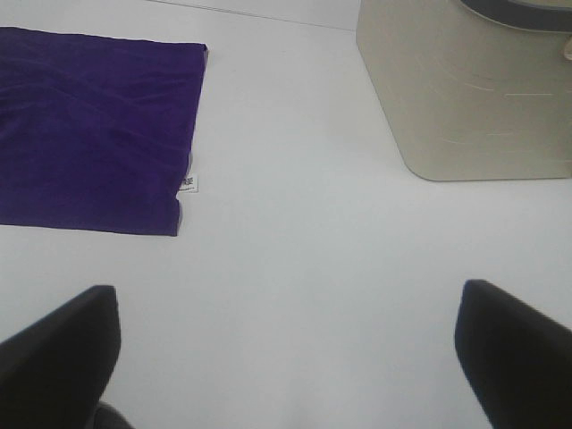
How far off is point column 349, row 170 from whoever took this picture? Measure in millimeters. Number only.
483

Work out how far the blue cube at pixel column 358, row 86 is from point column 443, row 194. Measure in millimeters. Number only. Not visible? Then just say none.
none

